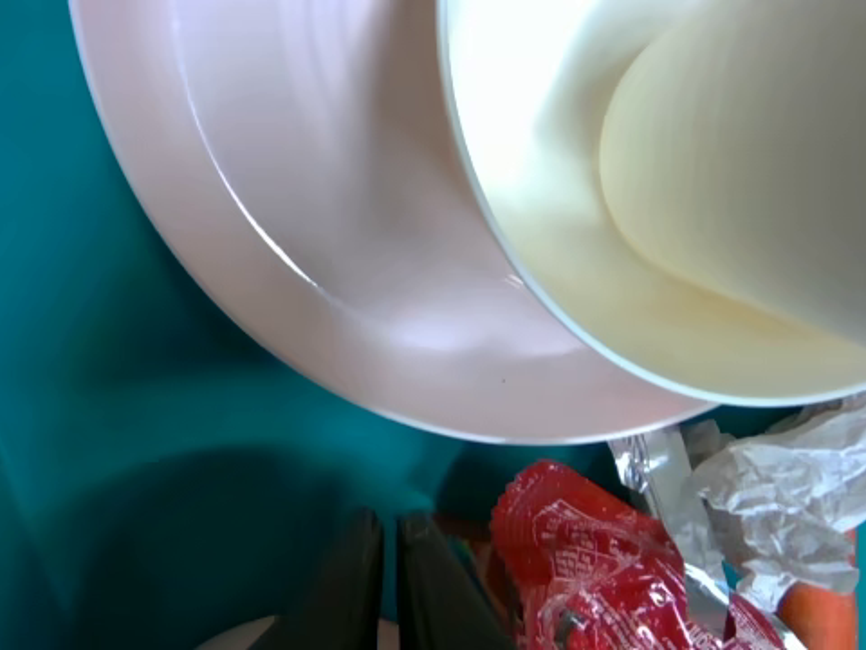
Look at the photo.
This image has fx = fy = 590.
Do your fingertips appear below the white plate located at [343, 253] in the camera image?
yes
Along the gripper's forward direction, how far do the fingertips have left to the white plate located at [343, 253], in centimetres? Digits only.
5.4
